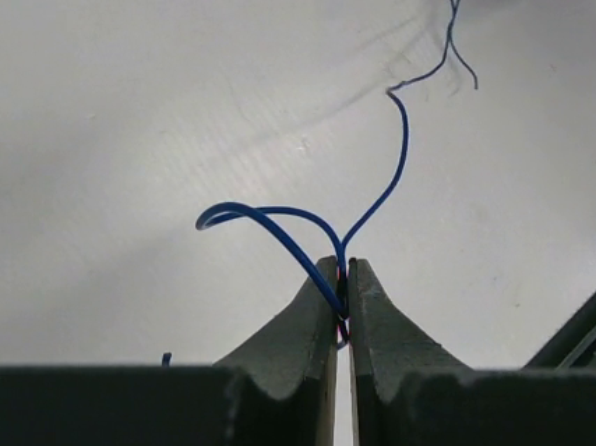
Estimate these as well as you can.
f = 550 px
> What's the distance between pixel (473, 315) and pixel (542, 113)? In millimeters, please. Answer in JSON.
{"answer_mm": 162}
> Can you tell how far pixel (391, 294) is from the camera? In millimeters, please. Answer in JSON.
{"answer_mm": 361}
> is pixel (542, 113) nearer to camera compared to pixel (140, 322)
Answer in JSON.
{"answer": false}
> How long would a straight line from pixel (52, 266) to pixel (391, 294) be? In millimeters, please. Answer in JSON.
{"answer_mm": 201}
